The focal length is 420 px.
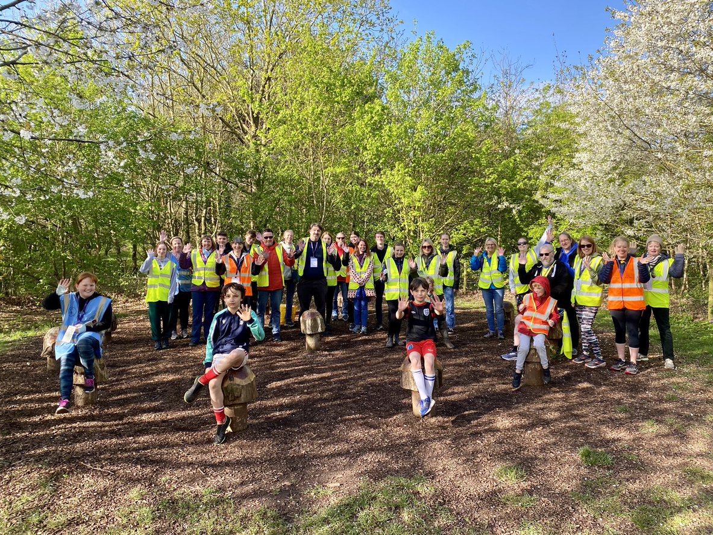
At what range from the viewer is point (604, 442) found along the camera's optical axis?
4.00m

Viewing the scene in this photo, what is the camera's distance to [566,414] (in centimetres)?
465

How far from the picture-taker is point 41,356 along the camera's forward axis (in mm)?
6141

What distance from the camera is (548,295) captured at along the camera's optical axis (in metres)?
5.56

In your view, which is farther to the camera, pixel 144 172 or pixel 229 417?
pixel 144 172

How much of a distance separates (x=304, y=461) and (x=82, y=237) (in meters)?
8.53

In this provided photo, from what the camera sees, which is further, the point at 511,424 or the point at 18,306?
the point at 18,306

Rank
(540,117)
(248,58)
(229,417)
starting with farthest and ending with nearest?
(540,117) > (248,58) > (229,417)

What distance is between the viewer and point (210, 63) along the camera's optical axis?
1426 cm

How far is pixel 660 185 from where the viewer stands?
9322 millimetres

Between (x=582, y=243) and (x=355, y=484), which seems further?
(x=582, y=243)

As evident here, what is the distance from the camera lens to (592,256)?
250 inches

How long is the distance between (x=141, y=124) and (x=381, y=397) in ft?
29.3

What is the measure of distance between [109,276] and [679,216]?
13176mm

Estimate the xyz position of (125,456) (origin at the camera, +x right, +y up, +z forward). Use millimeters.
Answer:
(-2049, -1674, 3742)

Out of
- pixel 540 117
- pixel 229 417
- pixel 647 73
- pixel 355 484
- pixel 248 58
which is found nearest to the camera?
pixel 355 484

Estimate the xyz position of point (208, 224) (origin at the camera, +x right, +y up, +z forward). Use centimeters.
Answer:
(-459, 135, 1311)

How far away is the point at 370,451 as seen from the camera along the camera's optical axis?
387 cm

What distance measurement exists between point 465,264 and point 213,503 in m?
13.0

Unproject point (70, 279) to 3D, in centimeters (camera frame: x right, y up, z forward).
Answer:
(-318, -13, 469)

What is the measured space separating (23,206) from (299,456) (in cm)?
826

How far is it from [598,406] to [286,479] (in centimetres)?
365

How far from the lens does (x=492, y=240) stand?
324 inches
